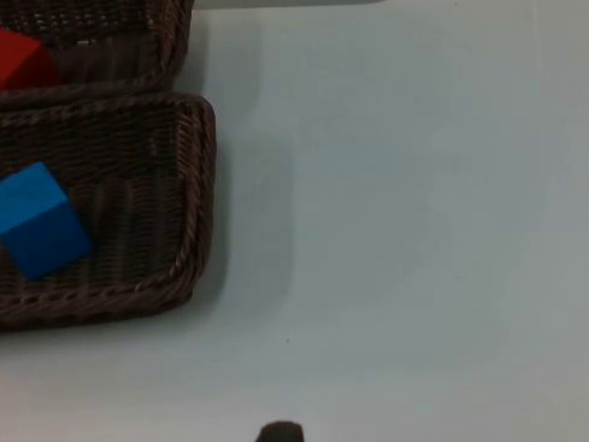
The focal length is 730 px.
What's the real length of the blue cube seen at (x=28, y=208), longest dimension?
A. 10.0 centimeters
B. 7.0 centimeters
B

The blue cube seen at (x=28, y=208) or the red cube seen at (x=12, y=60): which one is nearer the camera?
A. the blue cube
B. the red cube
A

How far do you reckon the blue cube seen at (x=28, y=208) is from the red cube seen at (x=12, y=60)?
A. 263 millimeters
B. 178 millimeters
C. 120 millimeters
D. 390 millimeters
B

